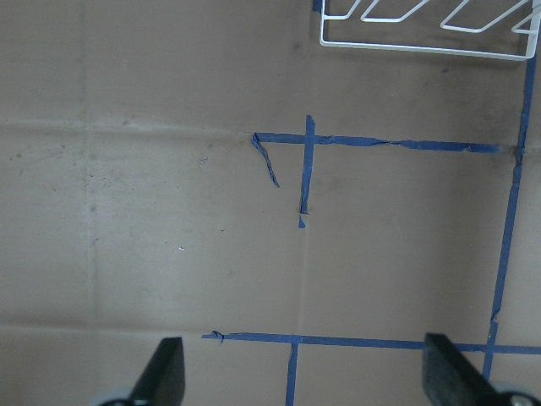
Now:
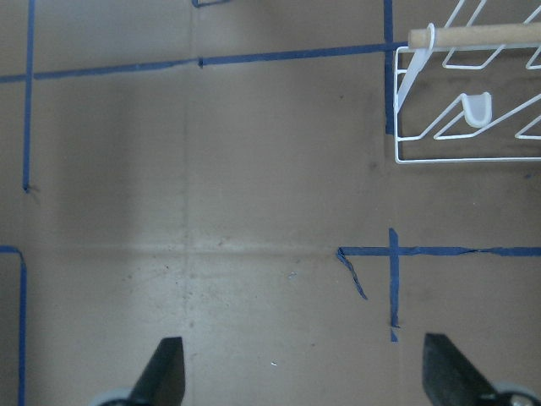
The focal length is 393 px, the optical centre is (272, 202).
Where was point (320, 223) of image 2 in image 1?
[236, 106]
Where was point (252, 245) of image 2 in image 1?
[161, 126]
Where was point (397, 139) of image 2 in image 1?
[323, 18]
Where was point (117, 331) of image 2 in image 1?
[7, 215]
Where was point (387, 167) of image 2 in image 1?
[311, 49]
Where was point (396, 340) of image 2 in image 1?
[303, 226]
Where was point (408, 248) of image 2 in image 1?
[324, 136]
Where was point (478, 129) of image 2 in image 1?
[404, 13]
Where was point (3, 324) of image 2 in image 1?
out of view
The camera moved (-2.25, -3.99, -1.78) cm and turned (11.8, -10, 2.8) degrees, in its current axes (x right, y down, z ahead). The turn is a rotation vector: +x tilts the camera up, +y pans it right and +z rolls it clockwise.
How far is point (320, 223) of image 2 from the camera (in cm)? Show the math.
Match in image 1: (236, 106)
Lens distortion: small
With the camera's turn undone = (236, 106) rotated by (-11.8, 10, -2.8) degrees = (302, 189)
Shift in y = 189 - 223 = -34 px
Pixels from centre = 189 - 202 = -13 px
Depth = (focal length * move down - pixels from centre * move ahead) / shift = (393 * (-3.99) - (-13) * (-1.78)) / (-34) = (-1568.07 - 23.14) / (-34) = -1591.21 / (-34) = 46.8 cm
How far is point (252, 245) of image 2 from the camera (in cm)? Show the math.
Match in image 1: (161, 126)
Lens distortion: small
With the camera's turn undone = (161, 126) rotated by (-11.8, 10, -2.8) degrees = (232, 213)
Shift in y = 213 - 245 = -32 px
Pixels from centre = 213 - 202 = 11 px
Depth = (focal length * move down - pixels from centre * move ahead) / shift = (393 * (-3.99) - 11 * (-1.78)) / (-32) = (-1568.07 - (-19.58)) / (-32) = -1548.49 / (-32) = 48.4 cm
